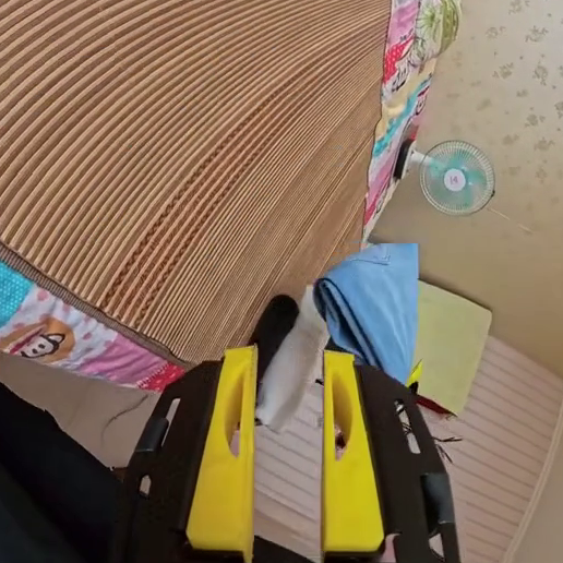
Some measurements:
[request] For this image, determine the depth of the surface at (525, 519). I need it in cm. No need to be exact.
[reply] approximately 176 centimeters
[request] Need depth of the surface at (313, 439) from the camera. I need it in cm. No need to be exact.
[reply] approximately 238 centimeters
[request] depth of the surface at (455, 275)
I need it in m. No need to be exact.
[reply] approximately 2.37 meters
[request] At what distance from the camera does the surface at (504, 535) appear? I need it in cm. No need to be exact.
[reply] approximately 175 centimeters
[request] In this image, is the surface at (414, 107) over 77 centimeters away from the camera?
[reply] yes
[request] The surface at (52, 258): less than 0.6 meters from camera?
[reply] yes
